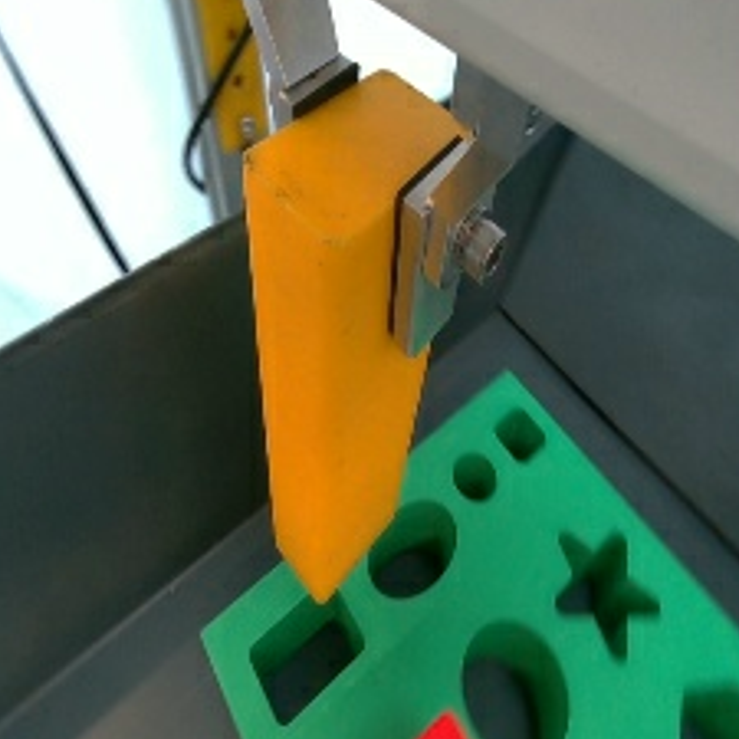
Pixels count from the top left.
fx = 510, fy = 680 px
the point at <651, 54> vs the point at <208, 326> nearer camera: The point at <651, 54>
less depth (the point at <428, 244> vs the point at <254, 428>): The point at <428, 244>
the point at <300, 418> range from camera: 6.2 in
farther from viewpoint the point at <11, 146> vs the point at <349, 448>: The point at <11, 146>
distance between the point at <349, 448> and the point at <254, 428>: 6.8 in
